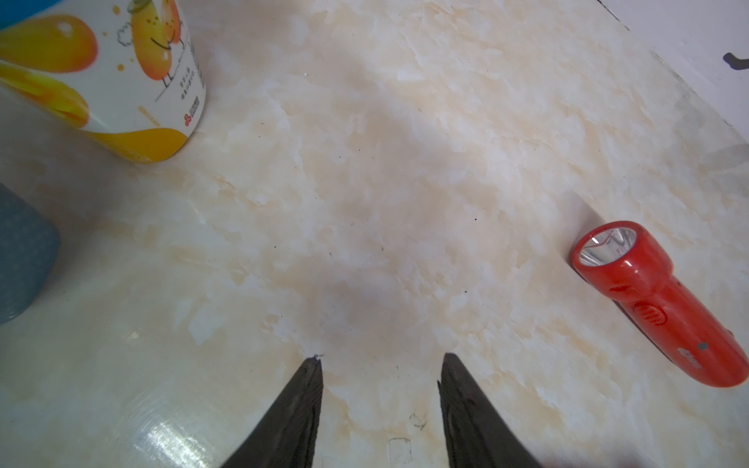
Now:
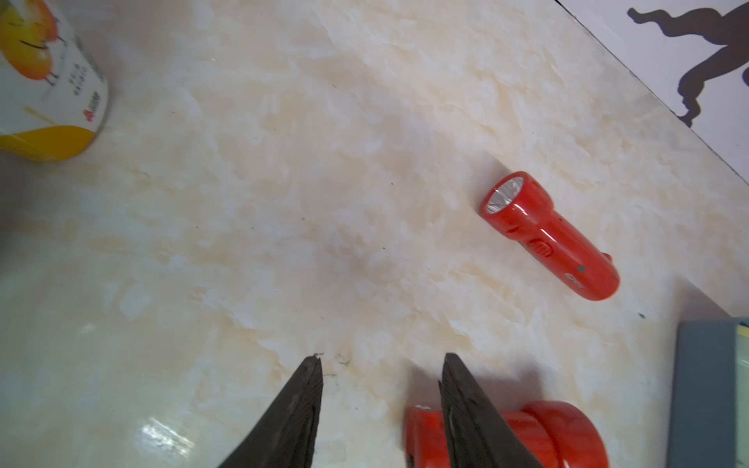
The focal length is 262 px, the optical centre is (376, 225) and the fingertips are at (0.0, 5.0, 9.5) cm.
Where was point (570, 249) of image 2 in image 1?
[688, 321]
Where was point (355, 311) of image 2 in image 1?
[433, 363]
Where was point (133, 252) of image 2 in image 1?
[209, 267]
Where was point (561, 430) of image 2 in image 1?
out of view
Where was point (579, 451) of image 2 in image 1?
out of view
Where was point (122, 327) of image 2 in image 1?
[189, 350]
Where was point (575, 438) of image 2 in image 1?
out of view
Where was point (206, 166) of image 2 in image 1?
[289, 181]
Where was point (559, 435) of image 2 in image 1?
out of view
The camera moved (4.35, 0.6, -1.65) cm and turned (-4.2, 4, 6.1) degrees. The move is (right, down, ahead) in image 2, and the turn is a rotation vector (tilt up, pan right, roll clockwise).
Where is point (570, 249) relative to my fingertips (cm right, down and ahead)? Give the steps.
Match in image 1: (688, 321)
Lens distortion: small
Without the rotation = (688, 321) rotated by (4.2, -4, -6.1) degrees = (649, 264)
Disparity in x = 649 - 570 = 79 px
Pixels from centre = 649 - 376 = 273 px
Depth = (focal length * move right - pixels from centre * move ahead) / disparity = (262 * 4.35 - 273 * (-1.65)) / 79 = (1139.7 - (-450.45)) / 79 = 1590.15 / 79 = 20.1 cm
Right of the camera = (x - centre x) * depth / focal length = (570 - 376) * 20.1 / 262 = 14.9 cm
Down from the camera = (y - centre y) * depth / focal length = (249 - 225) * 20.1 / 262 = 1.8 cm
Offset = (right, down, depth) - fingertips = (14.9, 1.8, 20.1) - (0.0, 5.0, 9.5) = (14.9, -3.2, 10.6) cm
Is that point where the fingertips would close? no
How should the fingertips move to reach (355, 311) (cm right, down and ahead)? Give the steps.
Match in image 1: (433, 363)
Lens distortion: small
Without the rotation = (433, 363) rotated by (4.2, -4, -6.1) degrees = (425, 332)
Disparity in x = 425 - 355 = 70 px
Pixels from centre = 425 - 376 = 49 px
Depth = (focal length * move right - pixels from centre * move ahead) / disparity = (262 * 4.35 - 49 * (-1.65)) / 70 = (1139.7 - (-80.85)) / 70 = 1220.55 / 70 = 17.4 cm
Right of the camera: about -1.4 cm
Down from the camera: about 5.3 cm
Offset = (right, down, depth) - fingertips = (-1.4, 5.3, 17.4) - (0.0, 5.0, 9.5) = (-1.4, 0.3, 7.9) cm
Is that point where the fingertips would close? no
